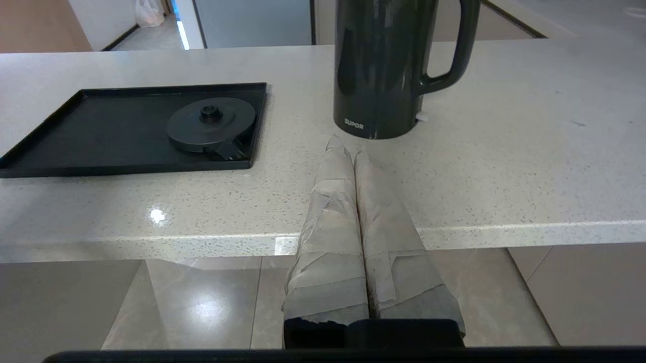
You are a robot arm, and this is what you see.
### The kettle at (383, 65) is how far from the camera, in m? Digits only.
0.410

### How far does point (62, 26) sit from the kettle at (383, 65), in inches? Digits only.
119.1

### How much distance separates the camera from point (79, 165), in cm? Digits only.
42.0

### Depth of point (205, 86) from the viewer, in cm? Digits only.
56.2

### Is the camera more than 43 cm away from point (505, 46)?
yes

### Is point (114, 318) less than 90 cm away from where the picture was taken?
no

